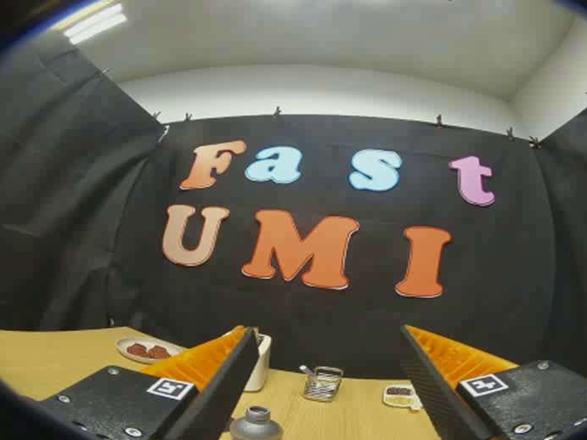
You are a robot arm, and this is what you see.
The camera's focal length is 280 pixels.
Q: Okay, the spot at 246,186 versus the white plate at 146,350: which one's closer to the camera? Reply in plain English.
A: The nearer one is the white plate at 146,350.
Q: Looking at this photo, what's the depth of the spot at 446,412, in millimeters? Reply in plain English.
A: 61 millimetres.
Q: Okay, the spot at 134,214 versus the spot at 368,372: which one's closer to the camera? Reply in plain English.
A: The spot at 368,372, it seems.
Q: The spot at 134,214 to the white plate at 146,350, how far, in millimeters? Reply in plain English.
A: 633 millimetres
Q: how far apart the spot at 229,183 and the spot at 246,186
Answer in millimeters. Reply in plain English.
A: Close to 76 millimetres.
